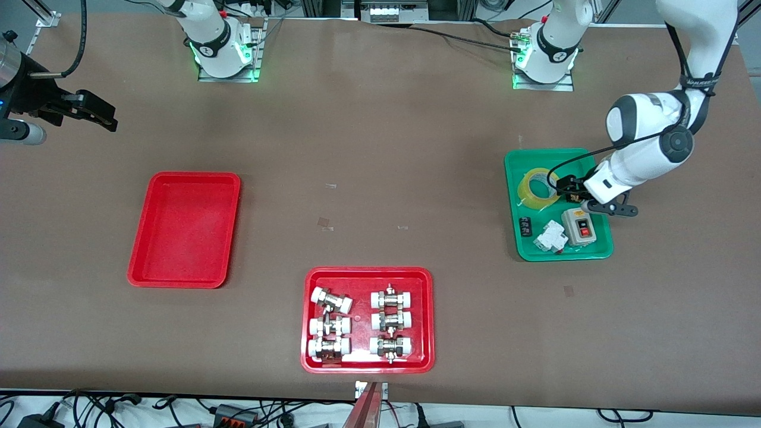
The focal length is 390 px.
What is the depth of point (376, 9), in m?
2.192
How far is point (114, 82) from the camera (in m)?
1.265
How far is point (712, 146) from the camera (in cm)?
119.2
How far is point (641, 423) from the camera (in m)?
0.946
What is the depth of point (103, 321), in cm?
102.4
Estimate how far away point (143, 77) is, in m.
1.276
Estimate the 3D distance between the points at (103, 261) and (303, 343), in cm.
62.0
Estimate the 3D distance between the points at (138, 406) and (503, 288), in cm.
97.9
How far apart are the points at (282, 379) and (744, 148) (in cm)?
150.7
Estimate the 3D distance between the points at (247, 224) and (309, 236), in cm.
18.2
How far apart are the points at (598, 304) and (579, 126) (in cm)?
54.1
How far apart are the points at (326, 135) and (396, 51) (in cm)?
38.5
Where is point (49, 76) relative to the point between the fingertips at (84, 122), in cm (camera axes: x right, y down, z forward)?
4.0, -3.6, -11.8
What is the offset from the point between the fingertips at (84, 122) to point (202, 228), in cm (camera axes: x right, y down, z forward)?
0.1, 19.9, 43.7
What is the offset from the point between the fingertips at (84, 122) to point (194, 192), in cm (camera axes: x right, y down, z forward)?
-3.9, 9.4, 47.2
